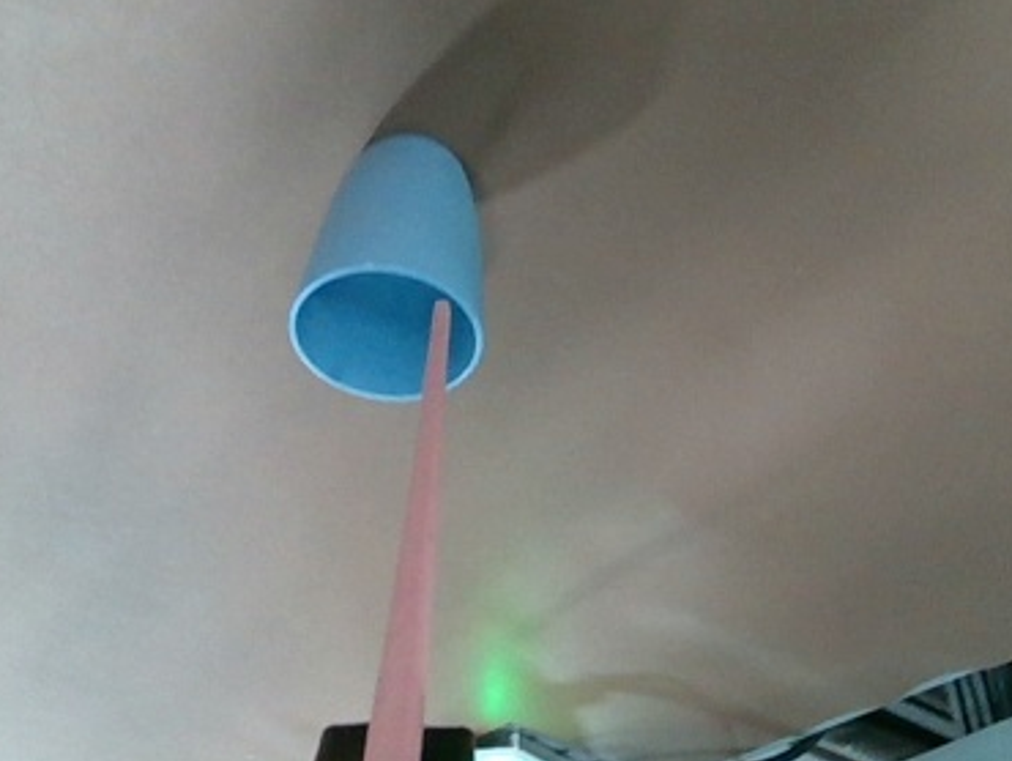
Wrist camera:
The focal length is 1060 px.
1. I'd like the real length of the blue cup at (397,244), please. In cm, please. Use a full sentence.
The overall length of the blue cup at (397,244) works out to 11.6 cm.
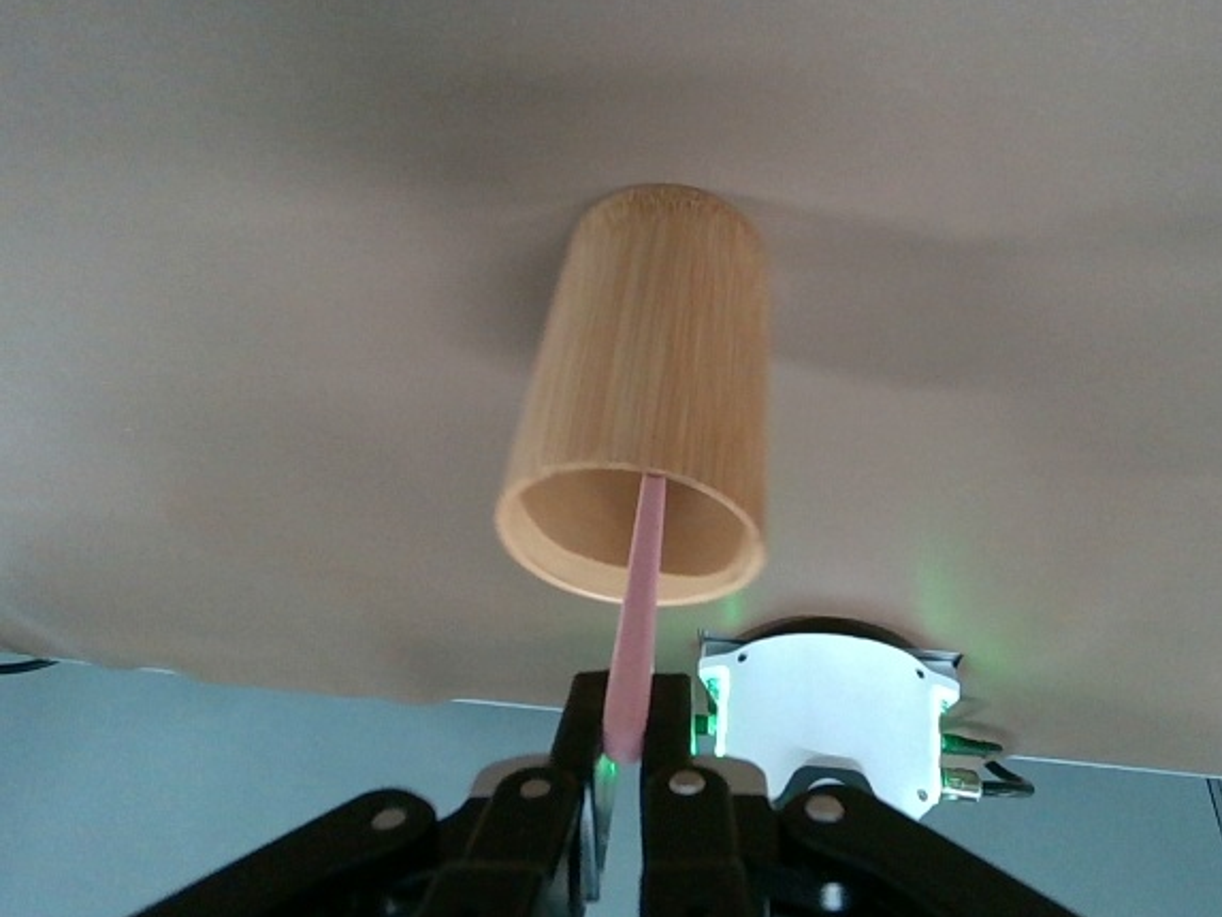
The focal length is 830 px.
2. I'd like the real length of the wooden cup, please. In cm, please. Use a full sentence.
The overall length of the wooden cup works out to 12.5 cm.
